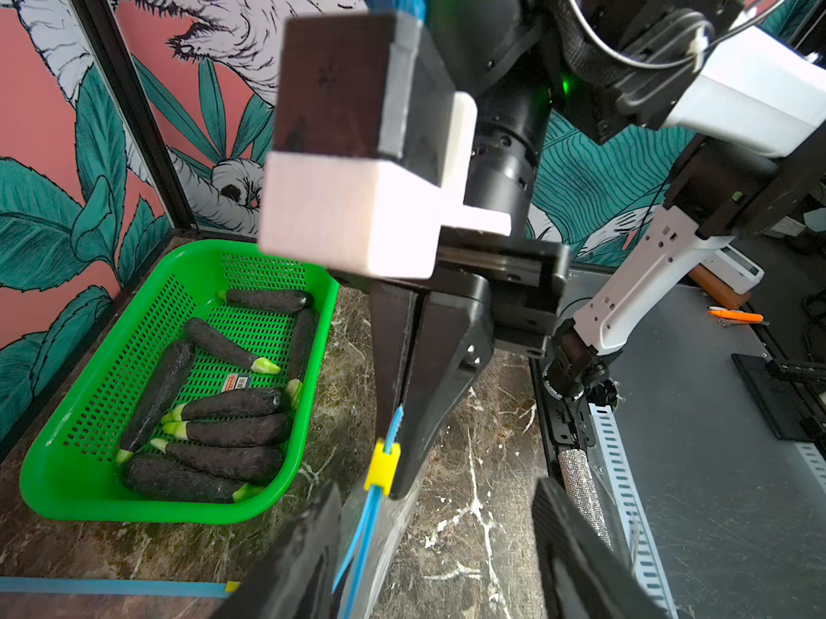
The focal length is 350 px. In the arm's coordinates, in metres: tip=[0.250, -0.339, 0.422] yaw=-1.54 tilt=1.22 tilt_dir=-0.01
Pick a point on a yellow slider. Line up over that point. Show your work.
Yellow slider: pixel (382, 468)
Where the gripper would land: (394, 608)
Gap right in the picture ≈ -0.016 m
Gap up in the picture ≈ 0.014 m
Picture right, in the arm's axes = (cos(yaw), sin(yaw)) = (cos(-1.54), sin(-1.54)) = (0.031, -1.000)
Picture up, in the arm's axes = (-sin(yaw), cos(yaw)) = (1.000, 0.031)
Move = gap right × picture right + gap up × picture up = -0.016 × (0.031, -1.000) + 0.014 × (1.000, 0.031) = (0.014, 0.016) m
Target = tip + move = (0.250, -0.339) + (0.014, 0.016) = (0.264, -0.323) m
Length of the move = √(0.014² + 0.016²) = 0.021 m
Lined up to begin with (within 0.02 m)? 0.021 ≥ 0.02, so no
